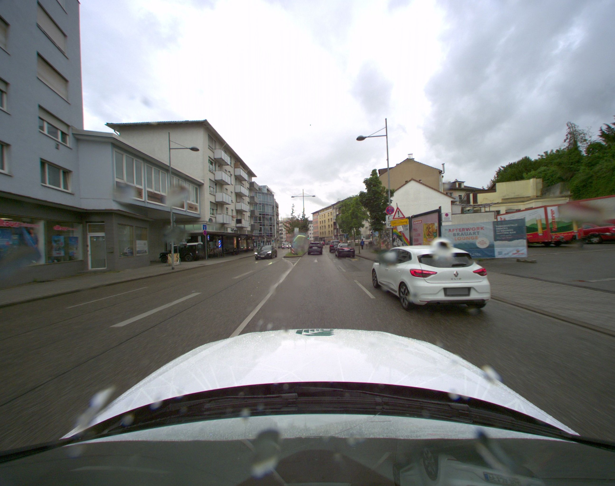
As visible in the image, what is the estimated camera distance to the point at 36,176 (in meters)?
11.7

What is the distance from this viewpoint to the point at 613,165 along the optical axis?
92.6ft

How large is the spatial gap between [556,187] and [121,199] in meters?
60.4

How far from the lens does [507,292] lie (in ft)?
20.4

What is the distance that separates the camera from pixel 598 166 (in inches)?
1200

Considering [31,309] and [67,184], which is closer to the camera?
[31,309]

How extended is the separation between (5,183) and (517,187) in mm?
63418

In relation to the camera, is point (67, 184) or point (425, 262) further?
point (67, 184)

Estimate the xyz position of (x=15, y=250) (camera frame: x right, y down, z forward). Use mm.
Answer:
(-13865, 430, 10777)

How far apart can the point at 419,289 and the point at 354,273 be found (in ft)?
21.0

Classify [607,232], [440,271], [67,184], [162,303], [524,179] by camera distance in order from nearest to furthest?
1. [440,271]
2. [162,303]
3. [607,232]
4. [67,184]
5. [524,179]

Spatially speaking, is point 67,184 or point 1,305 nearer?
point 1,305

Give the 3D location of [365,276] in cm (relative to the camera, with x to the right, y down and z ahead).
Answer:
(234, 150, 1003)

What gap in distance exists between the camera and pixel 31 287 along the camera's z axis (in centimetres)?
975

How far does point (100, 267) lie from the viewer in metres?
15.3

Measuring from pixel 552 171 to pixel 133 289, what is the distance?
61820 mm

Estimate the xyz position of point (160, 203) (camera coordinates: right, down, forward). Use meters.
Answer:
(-13.32, -3.29, 20.34)

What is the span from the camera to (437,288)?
4414 mm

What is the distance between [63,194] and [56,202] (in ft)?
2.56

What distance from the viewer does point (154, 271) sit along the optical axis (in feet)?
50.6

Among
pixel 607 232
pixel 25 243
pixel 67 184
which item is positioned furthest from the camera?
pixel 67 184

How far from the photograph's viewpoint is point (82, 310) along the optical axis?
19.1 ft

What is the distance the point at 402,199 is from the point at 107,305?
35.7 m
